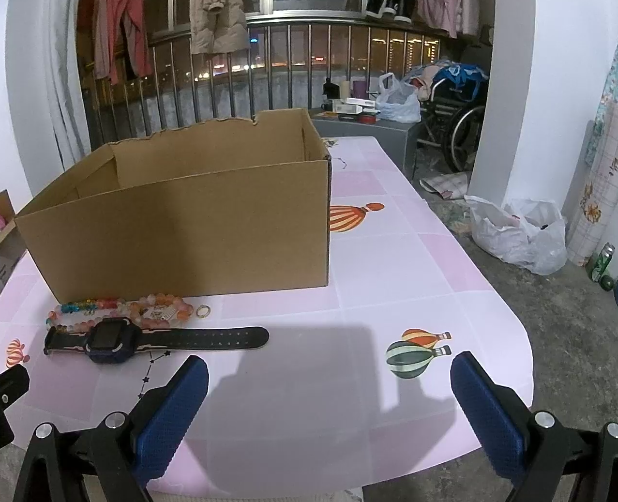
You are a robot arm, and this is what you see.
Tell me which of point (322,391) and point (316,278) is more distant from the lens. -> The farther one is point (316,278).
At what distance from the camera does point (438,418) appear? -> Around 15.4 cm.
Need the closer of point (185,76) and point (422,353) to the camera. -> Point (422,353) is the nearer one.
What's the 3D distance point (185,76) to point (182,181)? -> Approximately 235.8 cm.
Give an estimate of the distance between point (422,353) and point (399,135). -> It comes to 105.6 cm.
Distance, point (316,278) to point (438,418)? -> ~14.6 cm
Of point (399,135) and point (182,181), which has the smaller depth? -> Point (182,181), I think.
